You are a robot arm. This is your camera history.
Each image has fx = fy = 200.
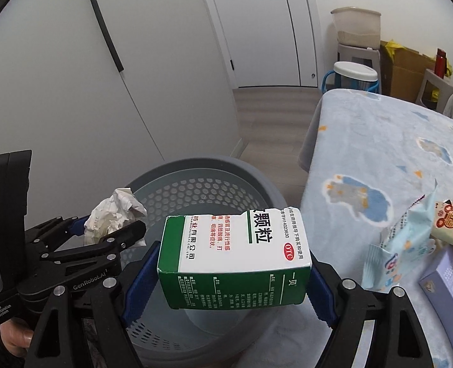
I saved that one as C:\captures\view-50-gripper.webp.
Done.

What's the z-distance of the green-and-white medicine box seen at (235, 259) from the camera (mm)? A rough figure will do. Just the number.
89
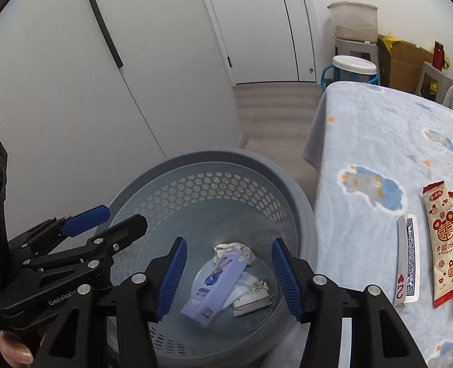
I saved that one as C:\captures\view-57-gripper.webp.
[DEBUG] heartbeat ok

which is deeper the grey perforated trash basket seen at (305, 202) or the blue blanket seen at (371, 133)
blue blanket
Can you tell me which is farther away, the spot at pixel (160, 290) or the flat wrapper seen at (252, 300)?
flat wrapper seen at (252, 300)
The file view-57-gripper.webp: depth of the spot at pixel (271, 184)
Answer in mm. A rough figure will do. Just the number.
209
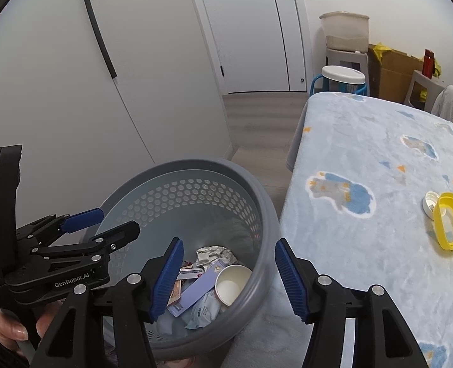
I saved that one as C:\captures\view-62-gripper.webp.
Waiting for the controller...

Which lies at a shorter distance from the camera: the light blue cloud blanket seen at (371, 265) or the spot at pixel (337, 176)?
light blue cloud blanket seen at (371, 265)
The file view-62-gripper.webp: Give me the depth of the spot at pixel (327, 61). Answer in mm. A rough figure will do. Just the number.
1046
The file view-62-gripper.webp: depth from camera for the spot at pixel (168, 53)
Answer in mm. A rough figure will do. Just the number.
521
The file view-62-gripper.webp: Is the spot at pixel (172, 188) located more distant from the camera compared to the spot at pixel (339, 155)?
yes
